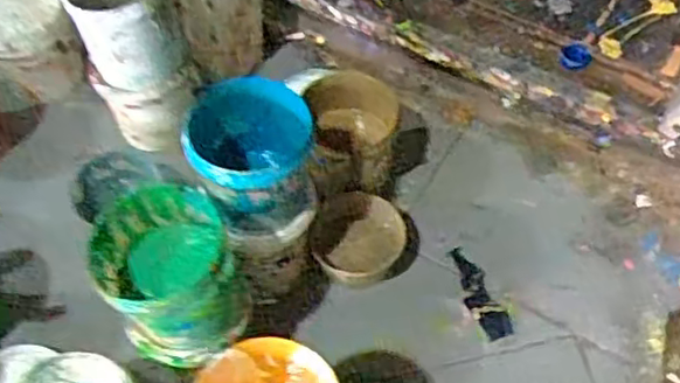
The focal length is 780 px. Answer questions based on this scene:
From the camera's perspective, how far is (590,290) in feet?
3.070

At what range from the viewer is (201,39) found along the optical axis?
1.059 meters

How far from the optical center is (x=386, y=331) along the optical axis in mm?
889

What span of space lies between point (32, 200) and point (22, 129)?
0.326ft

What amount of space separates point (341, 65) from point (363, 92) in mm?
175

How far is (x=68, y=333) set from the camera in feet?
2.989

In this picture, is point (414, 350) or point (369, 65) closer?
point (414, 350)

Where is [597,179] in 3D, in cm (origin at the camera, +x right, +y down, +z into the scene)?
(33.8, -1.6, 102.7)

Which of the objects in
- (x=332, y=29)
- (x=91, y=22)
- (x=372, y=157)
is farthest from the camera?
(x=332, y=29)

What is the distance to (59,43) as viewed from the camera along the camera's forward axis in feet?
3.362

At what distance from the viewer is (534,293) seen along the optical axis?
0.926 meters

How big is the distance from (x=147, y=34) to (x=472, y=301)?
48.8 cm

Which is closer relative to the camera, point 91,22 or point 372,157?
point 91,22

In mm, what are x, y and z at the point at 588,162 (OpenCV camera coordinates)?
(329, -38, 1034)

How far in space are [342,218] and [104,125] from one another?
382mm

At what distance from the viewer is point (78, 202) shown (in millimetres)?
942

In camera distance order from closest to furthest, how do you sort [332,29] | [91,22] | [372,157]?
[91,22]
[372,157]
[332,29]

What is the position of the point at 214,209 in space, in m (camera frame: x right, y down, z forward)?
(-0.126, 0.018, 0.779)

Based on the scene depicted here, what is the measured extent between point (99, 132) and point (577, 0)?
668 mm

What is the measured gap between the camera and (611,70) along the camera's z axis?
0.961 meters

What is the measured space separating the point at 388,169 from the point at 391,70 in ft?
0.745

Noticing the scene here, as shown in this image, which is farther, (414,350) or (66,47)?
(66,47)

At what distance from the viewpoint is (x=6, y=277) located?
936 mm
